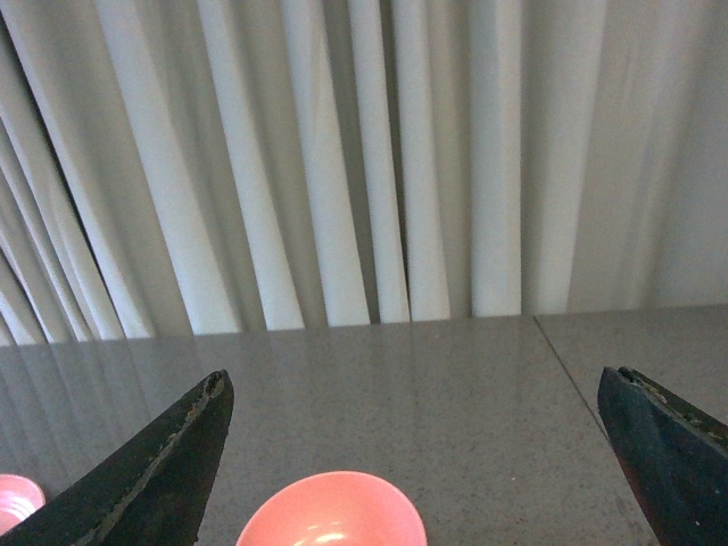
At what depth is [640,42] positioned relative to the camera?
1.838 ft

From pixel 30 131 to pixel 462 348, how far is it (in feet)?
2.123

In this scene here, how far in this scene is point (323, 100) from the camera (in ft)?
1.861

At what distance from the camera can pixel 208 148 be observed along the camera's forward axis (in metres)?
0.636

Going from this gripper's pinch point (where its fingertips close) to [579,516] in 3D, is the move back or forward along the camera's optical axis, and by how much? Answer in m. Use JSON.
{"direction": "forward", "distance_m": 0.266}

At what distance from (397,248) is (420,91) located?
21.2 cm

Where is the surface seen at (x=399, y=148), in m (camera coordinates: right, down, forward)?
(0.047, -0.173, 0.601)

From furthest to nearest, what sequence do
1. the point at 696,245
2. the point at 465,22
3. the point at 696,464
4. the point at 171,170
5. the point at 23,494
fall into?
1. the point at 696,245
2. the point at 171,170
3. the point at 465,22
4. the point at 23,494
5. the point at 696,464

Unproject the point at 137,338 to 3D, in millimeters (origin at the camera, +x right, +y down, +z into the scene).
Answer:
(-374, 99, 740)

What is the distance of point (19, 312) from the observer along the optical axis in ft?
2.367

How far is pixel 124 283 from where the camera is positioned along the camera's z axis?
2.295 feet

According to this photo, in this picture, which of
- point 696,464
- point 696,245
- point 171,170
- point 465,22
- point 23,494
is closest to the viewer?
point 696,464

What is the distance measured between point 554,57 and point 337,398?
49.5 centimetres

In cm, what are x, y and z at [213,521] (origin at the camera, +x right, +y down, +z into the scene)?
(-13.4, 21.6, 39.9)

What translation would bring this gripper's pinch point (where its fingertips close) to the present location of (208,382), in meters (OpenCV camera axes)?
(-0.039, -0.001, -0.009)

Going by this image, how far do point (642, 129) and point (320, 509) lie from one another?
614 millimetres

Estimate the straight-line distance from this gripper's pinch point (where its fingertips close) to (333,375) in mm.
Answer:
504

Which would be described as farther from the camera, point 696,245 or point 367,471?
point 696,245

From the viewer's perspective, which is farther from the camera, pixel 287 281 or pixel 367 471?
pixel 287 281

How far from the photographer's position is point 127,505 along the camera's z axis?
6.4 centimetres

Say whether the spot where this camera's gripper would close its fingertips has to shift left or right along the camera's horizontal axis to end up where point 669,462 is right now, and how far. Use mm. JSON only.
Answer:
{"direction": "right", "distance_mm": 46}

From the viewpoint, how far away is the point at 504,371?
1.866ft

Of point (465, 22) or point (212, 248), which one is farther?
point (212, 248)

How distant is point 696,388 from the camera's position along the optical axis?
504 mm

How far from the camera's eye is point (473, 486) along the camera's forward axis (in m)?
0.406

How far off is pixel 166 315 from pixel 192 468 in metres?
0.729

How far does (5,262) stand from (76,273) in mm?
118
